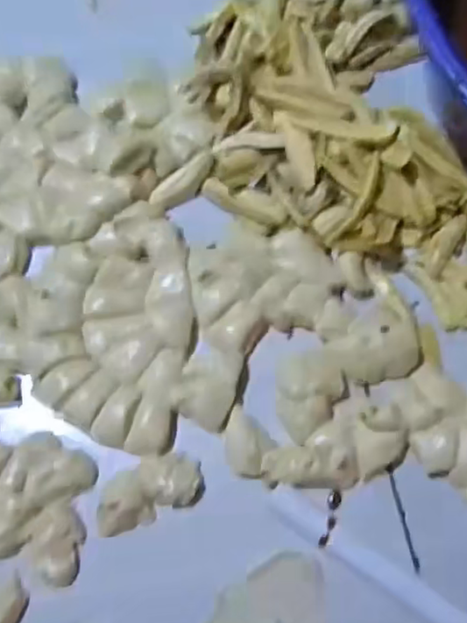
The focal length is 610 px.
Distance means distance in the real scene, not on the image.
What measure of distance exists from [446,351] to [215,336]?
19.3 cm

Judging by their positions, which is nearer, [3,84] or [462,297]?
[462,297]

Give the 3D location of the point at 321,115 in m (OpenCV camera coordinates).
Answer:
(0.075, -0.163, 0.534)

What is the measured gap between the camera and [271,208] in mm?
529

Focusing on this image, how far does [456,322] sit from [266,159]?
8.46 inches

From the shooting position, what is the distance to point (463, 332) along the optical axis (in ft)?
1.68

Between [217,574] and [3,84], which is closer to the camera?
[217,574]

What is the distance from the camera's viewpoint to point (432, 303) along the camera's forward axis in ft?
1.69

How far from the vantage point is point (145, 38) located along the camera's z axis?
2.269 feet

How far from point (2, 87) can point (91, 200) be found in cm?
15.0

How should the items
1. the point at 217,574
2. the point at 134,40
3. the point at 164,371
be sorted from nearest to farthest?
the point at 217,574 < the point at 164,371 < the point at 134,40

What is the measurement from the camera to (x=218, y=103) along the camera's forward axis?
22.93 inches

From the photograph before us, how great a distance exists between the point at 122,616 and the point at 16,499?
123 millimetres

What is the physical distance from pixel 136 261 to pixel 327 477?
0.24 meters

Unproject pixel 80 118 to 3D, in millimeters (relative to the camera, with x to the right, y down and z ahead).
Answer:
(-138, -173, 587)

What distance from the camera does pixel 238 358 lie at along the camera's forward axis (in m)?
0.51

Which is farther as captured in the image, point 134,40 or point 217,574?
point 134,40

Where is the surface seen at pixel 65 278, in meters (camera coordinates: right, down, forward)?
(-0.142, -0.027, 0.533)

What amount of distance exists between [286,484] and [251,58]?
37.2 cm

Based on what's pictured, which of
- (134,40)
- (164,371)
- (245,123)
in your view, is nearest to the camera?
(164,371)

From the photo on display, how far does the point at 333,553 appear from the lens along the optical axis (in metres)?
0.45

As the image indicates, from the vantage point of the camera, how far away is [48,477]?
1.570 ft

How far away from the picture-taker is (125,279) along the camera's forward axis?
1.747 feet
